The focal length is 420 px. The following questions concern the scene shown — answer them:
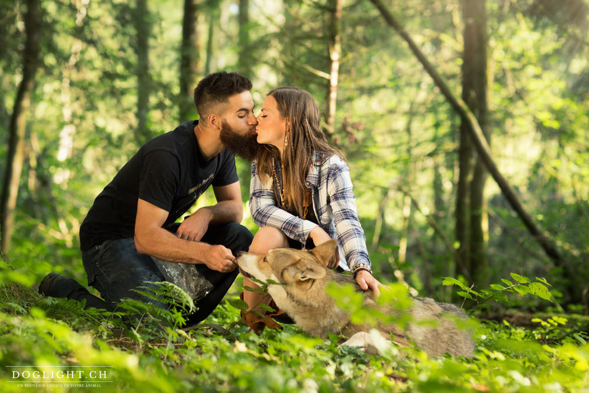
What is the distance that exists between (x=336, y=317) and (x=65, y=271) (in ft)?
23.6

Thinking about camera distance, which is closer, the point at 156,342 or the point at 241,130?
the point at 156,342

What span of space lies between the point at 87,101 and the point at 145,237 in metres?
8.54

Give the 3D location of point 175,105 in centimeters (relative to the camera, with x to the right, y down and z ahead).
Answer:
(-267, -205, 942)

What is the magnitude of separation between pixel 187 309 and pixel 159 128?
6330 mm

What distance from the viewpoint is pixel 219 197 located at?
516 centimetres

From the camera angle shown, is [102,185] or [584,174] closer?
[584,174]

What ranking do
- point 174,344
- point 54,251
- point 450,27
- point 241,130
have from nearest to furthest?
point 174,344, point 241,130, point 54,251, point 450,27

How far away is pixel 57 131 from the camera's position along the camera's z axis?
56.1 feet

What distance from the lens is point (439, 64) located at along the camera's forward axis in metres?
10.9

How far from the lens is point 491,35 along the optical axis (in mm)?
9461

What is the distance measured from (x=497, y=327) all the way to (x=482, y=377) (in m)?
3.00

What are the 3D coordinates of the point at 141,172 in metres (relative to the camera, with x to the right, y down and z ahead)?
(-1.50, -0.23, 4.10)

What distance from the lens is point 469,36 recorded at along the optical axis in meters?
8.18

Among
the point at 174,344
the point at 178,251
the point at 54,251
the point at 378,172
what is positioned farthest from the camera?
the point at 378,172

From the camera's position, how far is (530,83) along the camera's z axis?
10.6 meters

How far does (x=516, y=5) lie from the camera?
28.0ft

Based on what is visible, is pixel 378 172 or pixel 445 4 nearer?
pixel 445 4

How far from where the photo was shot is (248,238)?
4660mm

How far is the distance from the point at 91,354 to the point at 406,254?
14.7m

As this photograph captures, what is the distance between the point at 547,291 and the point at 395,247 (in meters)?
2.57

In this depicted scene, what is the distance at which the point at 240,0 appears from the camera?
53.3ft

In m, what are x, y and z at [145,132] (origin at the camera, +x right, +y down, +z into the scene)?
(-3.36, -1.44, 9.47)
